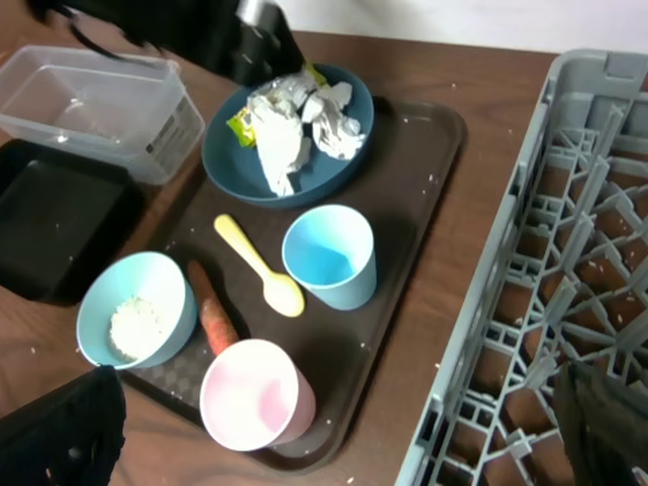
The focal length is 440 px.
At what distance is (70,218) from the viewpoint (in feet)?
1.90

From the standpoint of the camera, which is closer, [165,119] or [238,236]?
[238,236]

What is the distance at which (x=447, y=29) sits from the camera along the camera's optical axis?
53.9 cm

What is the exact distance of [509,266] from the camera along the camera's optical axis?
381 millimetres

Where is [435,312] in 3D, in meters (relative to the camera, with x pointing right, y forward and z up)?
(0.101, 0.396, -0.063)

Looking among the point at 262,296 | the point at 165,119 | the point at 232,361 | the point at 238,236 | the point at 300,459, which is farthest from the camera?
the point at 165,119

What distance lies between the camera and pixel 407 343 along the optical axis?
0.39m

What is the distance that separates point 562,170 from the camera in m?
0.42

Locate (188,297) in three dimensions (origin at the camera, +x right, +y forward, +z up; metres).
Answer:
(-0.133, 0.431, -0.053)

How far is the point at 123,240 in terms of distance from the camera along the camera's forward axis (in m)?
0.54

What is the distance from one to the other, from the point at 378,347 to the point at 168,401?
0.21 metres

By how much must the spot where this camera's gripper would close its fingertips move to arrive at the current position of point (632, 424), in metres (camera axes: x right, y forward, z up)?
(0.047, -0.027, 0.006)

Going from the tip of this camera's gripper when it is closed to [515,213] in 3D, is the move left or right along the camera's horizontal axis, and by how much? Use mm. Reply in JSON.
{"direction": "right", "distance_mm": 148}

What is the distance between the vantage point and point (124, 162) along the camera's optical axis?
532 mm

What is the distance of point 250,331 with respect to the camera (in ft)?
1.42

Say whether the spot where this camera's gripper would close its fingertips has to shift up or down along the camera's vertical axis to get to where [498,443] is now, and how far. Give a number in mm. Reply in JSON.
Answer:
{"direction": "down", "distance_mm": 116}

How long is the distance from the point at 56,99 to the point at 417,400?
70.0cm

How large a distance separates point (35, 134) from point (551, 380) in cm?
64.5

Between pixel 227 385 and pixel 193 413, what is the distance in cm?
11.4

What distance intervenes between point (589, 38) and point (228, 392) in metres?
0.51

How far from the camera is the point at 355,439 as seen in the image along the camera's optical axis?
363 millimetres

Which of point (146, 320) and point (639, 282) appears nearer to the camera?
point (639, 282)

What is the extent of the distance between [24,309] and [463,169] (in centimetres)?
53.5

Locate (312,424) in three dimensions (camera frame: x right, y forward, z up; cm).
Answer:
(-1.0, 37.5, -15.6)

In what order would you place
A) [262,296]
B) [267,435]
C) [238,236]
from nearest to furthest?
[267,435]
[262,296]
[238,236]

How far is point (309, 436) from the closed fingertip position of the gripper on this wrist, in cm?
30.6

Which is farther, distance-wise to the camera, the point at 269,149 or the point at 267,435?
the point at 269,149
